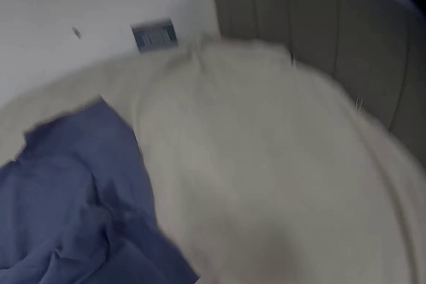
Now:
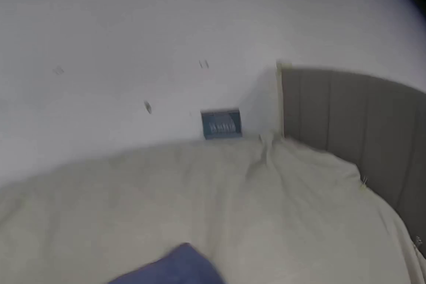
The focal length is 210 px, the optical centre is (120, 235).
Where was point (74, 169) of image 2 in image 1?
[15, 105]
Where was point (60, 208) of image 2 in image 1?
[2, 137]
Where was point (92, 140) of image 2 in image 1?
[29, 75]
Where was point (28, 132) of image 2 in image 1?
out of view
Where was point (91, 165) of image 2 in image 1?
[29, 96]
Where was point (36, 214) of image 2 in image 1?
out of view
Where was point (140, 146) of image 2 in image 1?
[76, 70]
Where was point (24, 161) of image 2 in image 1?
out of view
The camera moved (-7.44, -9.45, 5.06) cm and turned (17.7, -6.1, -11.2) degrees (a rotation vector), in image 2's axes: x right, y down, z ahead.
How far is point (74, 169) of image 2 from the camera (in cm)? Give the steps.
Same point in image 1: (15, 105)
Lens distortion: too large to triangulate
Depth: about 82.2 cm
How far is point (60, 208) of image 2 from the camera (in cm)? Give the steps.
Same point in image 1: (2, 137)
Lens distortion: too large to triangulate
Depth: about 55.8 cm
